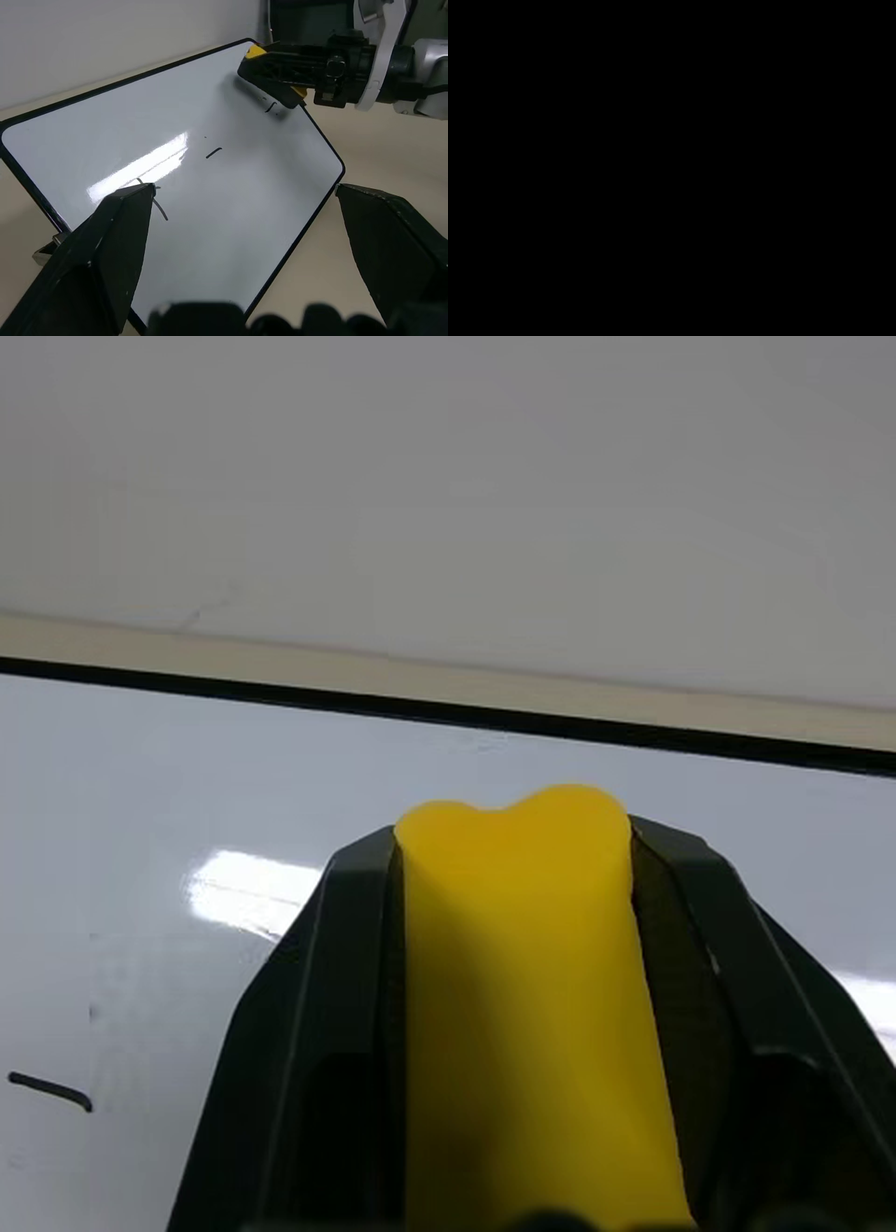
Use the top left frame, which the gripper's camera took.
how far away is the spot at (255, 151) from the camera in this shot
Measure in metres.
~0.260 m
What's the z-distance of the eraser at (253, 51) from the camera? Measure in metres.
~0.252 m
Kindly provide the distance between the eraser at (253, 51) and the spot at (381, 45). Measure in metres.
~0.103 m
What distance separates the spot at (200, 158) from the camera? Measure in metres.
~0.225 m
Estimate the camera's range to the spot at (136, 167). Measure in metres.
~0.194 m
